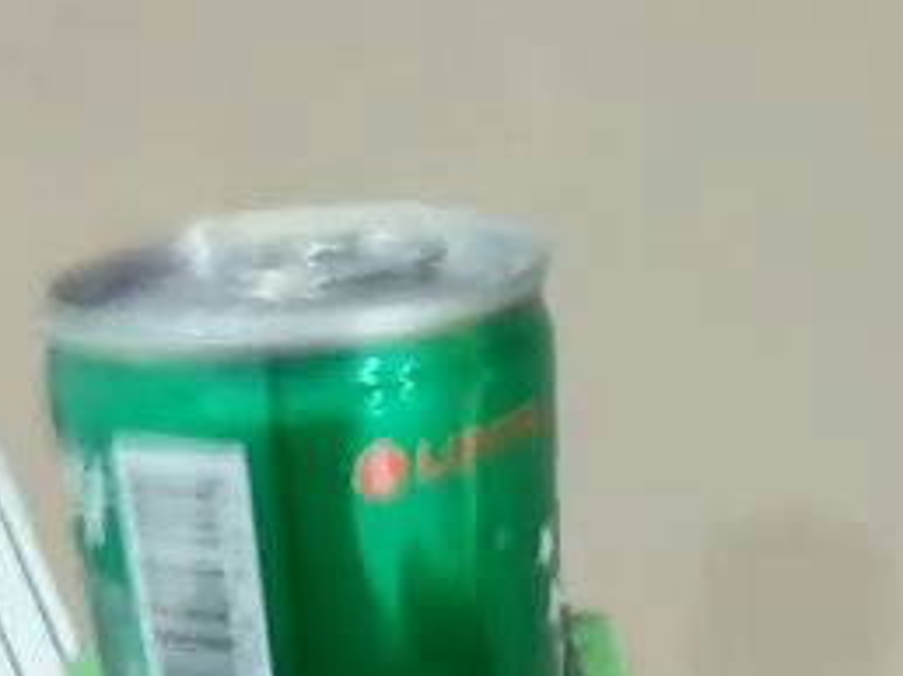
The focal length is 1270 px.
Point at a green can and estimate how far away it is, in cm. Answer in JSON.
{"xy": [306, 422], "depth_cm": 12.2}
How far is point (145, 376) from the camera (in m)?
0.12
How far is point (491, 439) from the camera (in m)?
0.13
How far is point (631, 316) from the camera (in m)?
0.41
